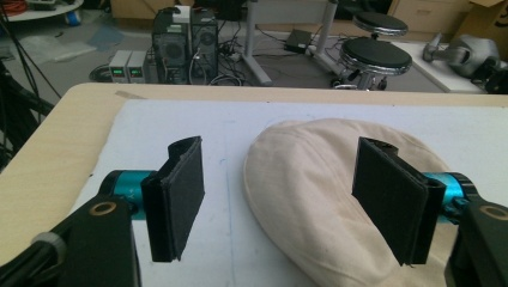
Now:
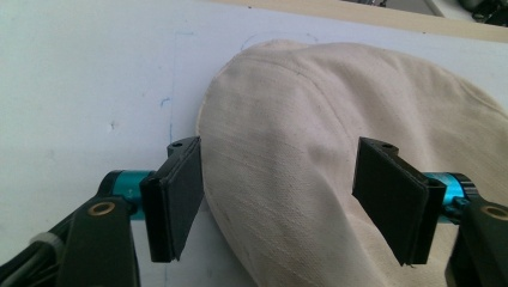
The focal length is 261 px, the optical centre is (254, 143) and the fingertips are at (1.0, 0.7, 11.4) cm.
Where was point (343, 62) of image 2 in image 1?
[322, 129]
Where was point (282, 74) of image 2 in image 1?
[288, 138]
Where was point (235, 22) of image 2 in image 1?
[259, 111]
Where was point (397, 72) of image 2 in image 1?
[357, 132]
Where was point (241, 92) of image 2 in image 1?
[267, 149]
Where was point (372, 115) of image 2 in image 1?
[344, 157]
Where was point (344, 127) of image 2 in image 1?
[327, 163]
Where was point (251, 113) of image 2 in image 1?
[273, 158]
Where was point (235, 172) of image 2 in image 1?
[267, 188]
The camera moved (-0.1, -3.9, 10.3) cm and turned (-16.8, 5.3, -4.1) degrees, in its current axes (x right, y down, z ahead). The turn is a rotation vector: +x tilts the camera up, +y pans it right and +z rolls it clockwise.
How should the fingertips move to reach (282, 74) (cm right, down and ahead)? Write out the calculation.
In image 1: (288, 138)
Lens distortion: small
Without the rotation = (288, 138) rotated by (16.8, -5.3, 4.1) degrees = (268, 61)
Parallax in x = 268 - 282 = -14 px
Pixels from centre = 268 - 254 = 14 px
Depth = (focal length × move right - pixels from centre × move ahead) / parallax = (261 × (-0.1) - 14 × 10.3) / (-14) = (-26.1 - 144.2) / (-14) = -170.3 / (-14) = 12.2 cm
Right of the camera = (x - centre x) × depth / focal length = (282 - 254) × 12.2 / 261 = 1.3 cm
Down from the camera = (y - centre y) × depth / focal length = (74 - 143) × 12.2 / 261 = -3.2 cm
From the fingertips = (right, down, depth) - fingertips = (1.3, -3.2, 12.2) - (1.0, 0.7, 11.4) = (0.3, -3.9, 0.8) cm
Would the fingertips close on that exact spot? no
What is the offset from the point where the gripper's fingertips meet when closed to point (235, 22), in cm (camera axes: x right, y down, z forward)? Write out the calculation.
In image 1: (259, 111)
Lens distortion: small
Without the rotation = (259, 111) rotated by (16.8, -5.3, 4.1) degrees = (239, 27)
Parallax in y = 27 - 22 = 5 px, too small to triangulate
Depth ≈ 22.5 cm
Right of the camera ≈ -1.6 cm
Down from the camera ≈ -10.6 cm
From the fingertips = (right, down, depth) - fingertips = (-1.6, -10.6, 22.5) - (1.0, 0.7, 11.4) = (-2.6, -11.3, 11.1) cm
Would the fingertips close on that exact spot? no
